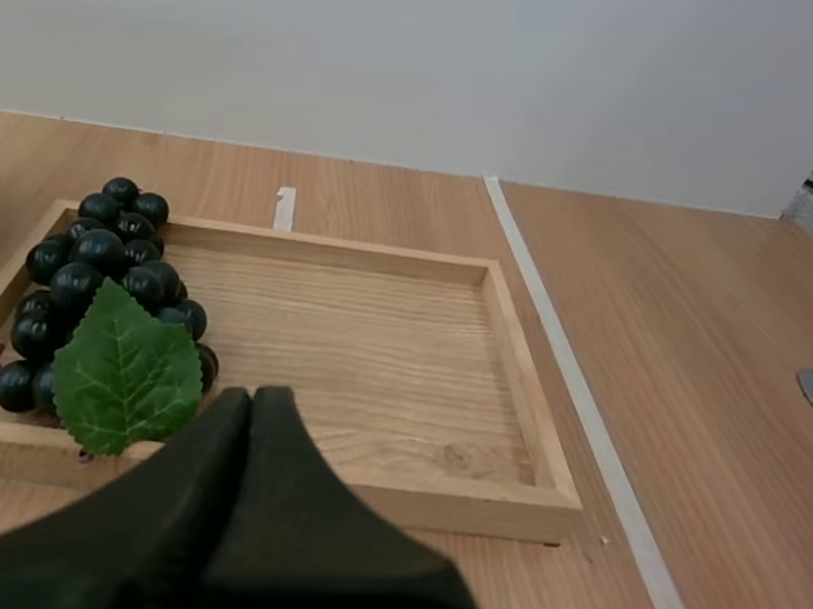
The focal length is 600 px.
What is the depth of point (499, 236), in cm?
42.5
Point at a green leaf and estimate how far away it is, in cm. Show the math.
Position in the image: (128, 366)
Edge pixels: (83, 448), (165, 324)
Span in pixels = sqrt((165 - 83)^2 + (448 - 324)^2) = 149 px
Real span ≈ 5.1 cm
Depth = focal length * real span / span in pixels = 600 * 5.1 / 149 = 20.5 cm
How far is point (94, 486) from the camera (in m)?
0.227
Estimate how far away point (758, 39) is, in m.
0.425
